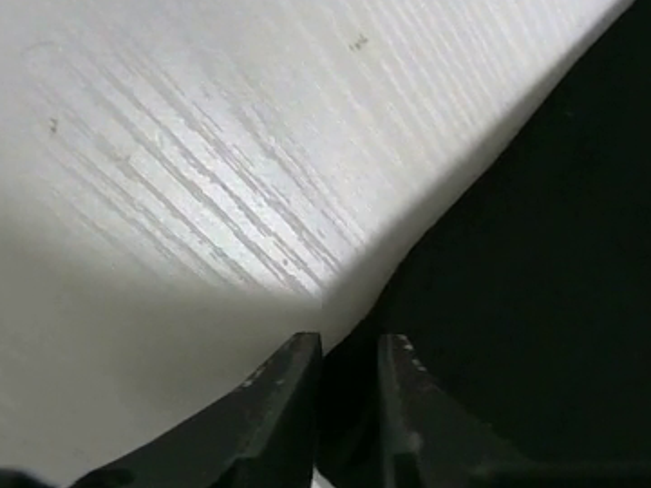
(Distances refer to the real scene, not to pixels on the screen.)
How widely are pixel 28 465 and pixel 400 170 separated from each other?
0.10 metres

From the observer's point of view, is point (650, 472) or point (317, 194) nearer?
point (650, 472)

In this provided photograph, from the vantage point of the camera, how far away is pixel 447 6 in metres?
0.16

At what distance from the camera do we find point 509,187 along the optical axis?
0.574 ft

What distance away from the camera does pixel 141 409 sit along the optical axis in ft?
0.45

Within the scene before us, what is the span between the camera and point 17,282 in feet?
0.40

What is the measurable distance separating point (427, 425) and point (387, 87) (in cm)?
8.5

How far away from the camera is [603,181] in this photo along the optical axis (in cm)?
19.2

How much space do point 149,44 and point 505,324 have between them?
11.0 centimetres

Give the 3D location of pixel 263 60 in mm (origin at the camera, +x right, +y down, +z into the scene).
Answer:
(-12, -35, 138)

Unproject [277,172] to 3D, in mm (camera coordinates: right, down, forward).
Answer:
(-9, -14, 144)

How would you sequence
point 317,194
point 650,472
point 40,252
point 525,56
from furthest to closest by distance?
point 525,56
point 317,194
point 40,252
point 650,472

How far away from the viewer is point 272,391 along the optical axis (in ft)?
0.35

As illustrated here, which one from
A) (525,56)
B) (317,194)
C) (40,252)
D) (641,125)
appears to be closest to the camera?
(40,252)

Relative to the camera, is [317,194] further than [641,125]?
No

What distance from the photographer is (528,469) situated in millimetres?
33

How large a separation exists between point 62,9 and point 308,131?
5.0cm

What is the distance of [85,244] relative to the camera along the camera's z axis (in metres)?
0.13

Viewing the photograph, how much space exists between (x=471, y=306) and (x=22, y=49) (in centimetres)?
11.1

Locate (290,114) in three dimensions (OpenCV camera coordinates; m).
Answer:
(-0.007, -0.026, 0.143)

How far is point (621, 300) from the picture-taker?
20.5 cm

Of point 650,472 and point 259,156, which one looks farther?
point 259,156
